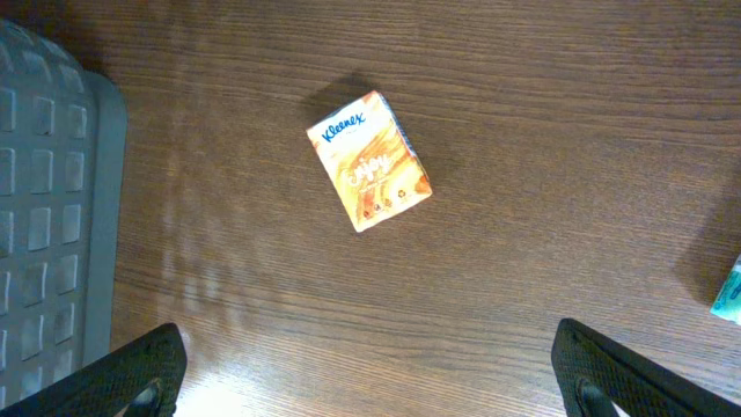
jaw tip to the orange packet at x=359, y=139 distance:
0.16 m
